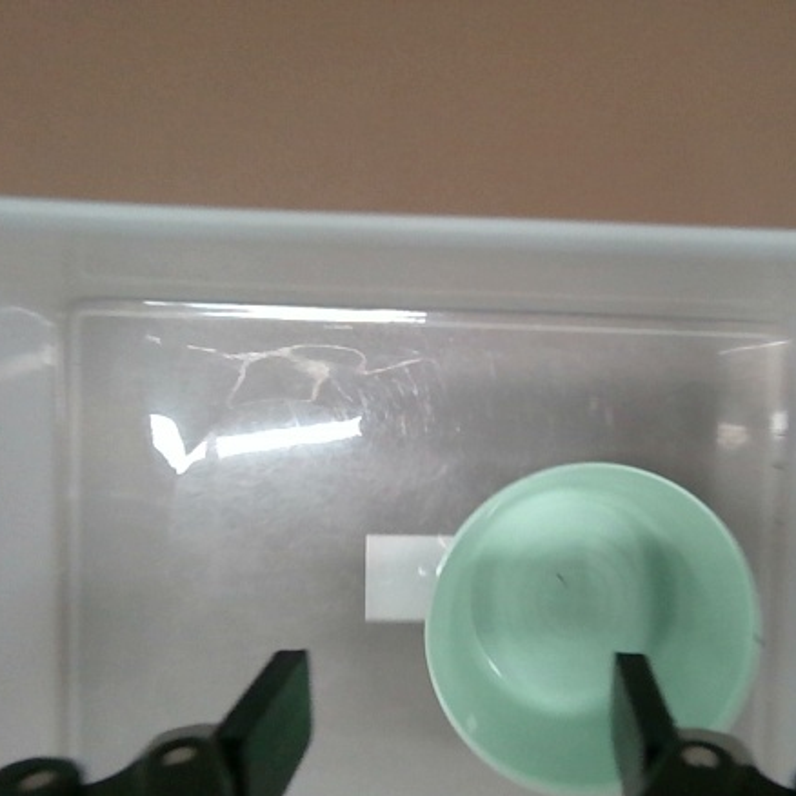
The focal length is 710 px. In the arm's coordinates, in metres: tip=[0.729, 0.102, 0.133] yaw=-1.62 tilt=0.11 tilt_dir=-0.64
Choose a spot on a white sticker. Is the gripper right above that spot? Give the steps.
White sticker: pixel (393, 577)
Spot straight below the gripper: (460, 604)
Offset right in the image ≈ -0.028 m
Offset up in the image ≈ 0.010 m
Image right, in the arm's axes = (cos(yaw), sin(yaw)) = (cos(-1.62), sin(-1.62)) = (-0.049, -0.999)
Image up, in the arm's axes = (-sin(yaw), cos(yaw)) = (0.999, -0.049)
Move = offset right * image right + offset up * image up = -0.028 * (-0.049, -0.999) + 0.010 * (0.999, -0.049) = (0.011, 0.027) m
Target = tip + move = (0.729, 0.102) + (0.011, 0.027) = (0.740, 0.129) m
Length of the move = sqrt(0.011^2 + 0.027^2) = 0.029 m
Lined up (within 0.02 m)? 0.029 >= 0.02, so no
